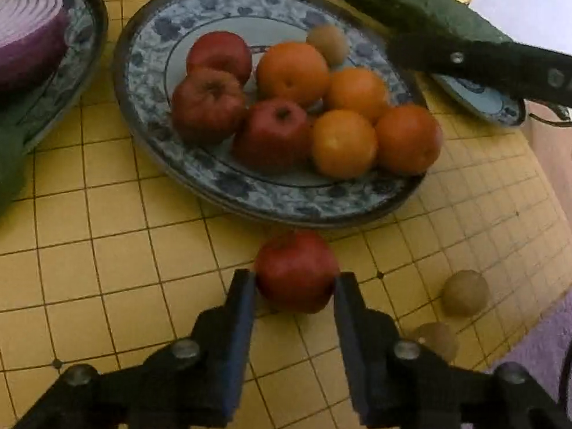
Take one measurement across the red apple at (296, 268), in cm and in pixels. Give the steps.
True span ≈ 2.9 cm
Edge pixels: (285, 309), (307, 230)
Apparent span = sqrt((307 - 285)^2 + (309 - 230)^2) = 82 px
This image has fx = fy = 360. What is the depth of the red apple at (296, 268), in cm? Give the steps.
Distance from the camera = focal length * true span / apparent span = 360 * 2.9 / 82 = 12.7 cm
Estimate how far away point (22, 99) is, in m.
0.120
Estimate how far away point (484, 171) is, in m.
0.232
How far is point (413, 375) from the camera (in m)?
0.065
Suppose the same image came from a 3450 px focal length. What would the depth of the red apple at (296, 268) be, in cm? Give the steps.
Distance from the camera = focal length * true span / apparent span = 3450 * 2.9 / 82 = 122.0 cm
